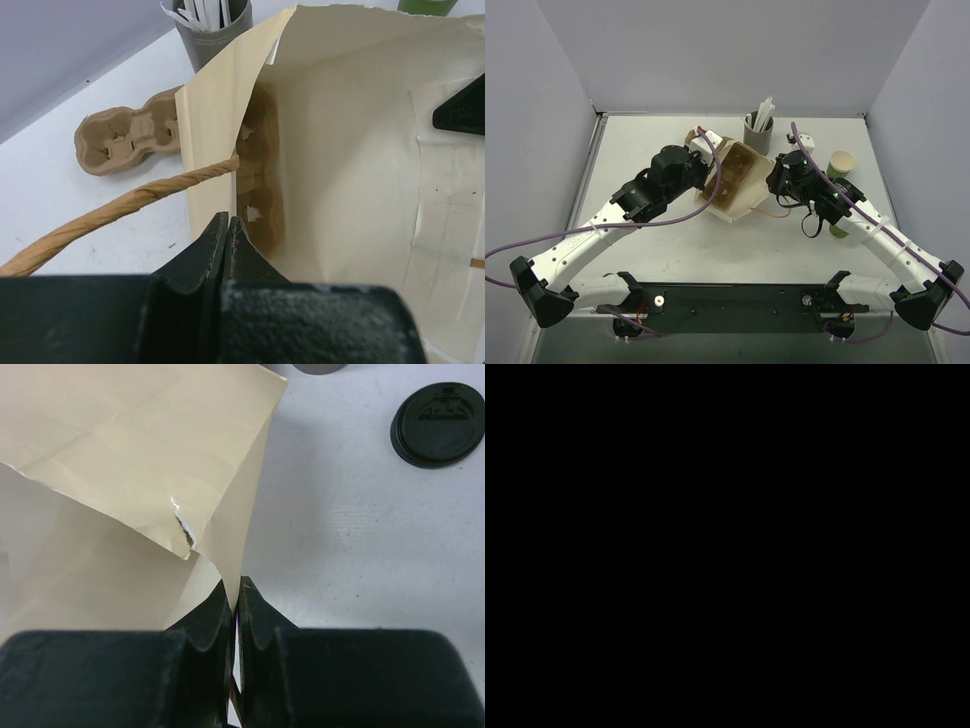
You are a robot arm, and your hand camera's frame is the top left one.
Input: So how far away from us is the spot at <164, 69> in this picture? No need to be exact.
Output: Around 56 centimeters
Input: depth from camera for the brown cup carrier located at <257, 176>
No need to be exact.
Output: Around 33 centimeters
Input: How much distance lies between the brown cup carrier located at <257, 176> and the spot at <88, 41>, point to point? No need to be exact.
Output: Around 44 centimeters
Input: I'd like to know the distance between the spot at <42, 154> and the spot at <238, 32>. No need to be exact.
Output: Around 40 centimeters
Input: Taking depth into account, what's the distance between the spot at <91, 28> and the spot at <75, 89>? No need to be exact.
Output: Around 12 centimeters
